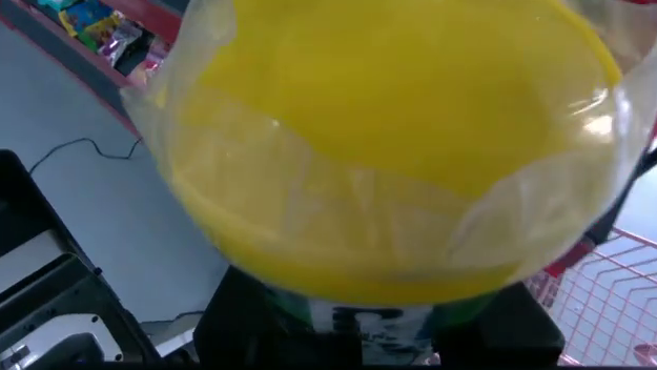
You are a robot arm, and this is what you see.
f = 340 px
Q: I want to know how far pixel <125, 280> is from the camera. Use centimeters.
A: Roughly 124.7 centimeters.
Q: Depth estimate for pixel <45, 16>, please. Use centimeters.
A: I'd say 116.3 centimeters.
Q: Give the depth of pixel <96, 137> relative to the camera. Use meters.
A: 1.503 meters, roughly.
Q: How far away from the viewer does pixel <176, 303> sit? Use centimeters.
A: Close to 118.2 centimeters.
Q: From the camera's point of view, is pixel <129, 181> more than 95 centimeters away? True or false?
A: true
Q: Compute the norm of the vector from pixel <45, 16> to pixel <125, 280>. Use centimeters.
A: Approximately 94.7 centimeters.
